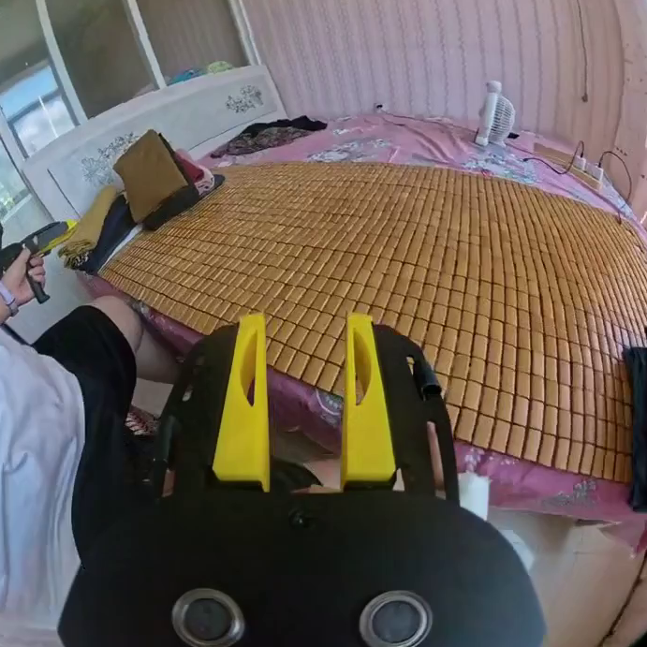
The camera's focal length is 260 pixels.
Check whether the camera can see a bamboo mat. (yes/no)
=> Yes
